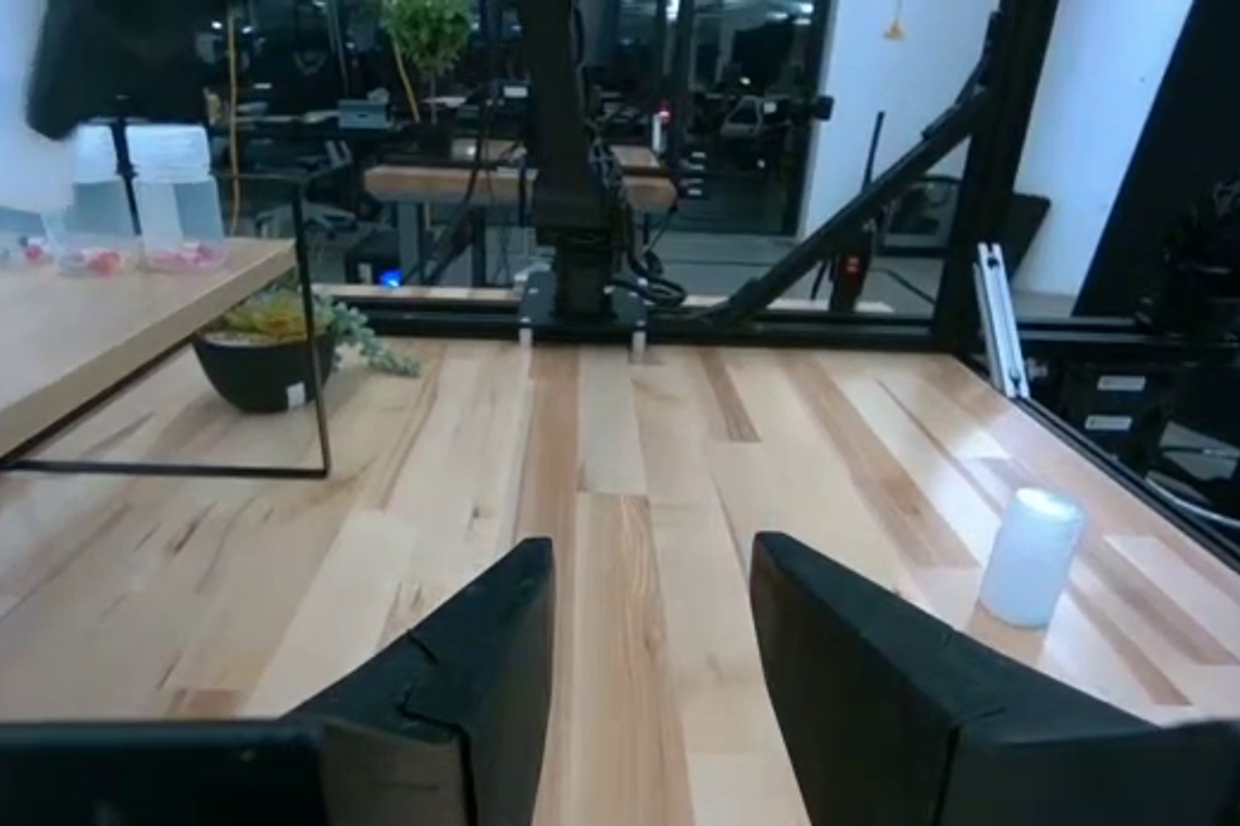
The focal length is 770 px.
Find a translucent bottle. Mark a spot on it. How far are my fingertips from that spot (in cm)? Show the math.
Where the fingertips would meet: at (652, 571), depth ≈ 11.0 cm
Translucent bottle: at (179, 213), depth ≈ 37.2 cm
Forward = object depth - fingertip depth = 37.2 - 11.0 = 26.2 cm
Right of the fingertips ≈ -20.5 cm
Down from the fingertips ≈ -12.8 cm
Total distance = √(forward² + right² + down²) = √(26.2² + (-20.5)² + (-12.8)²) = 35.6 cm
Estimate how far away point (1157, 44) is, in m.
3.14
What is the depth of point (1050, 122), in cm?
367.5
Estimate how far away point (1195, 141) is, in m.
1.59
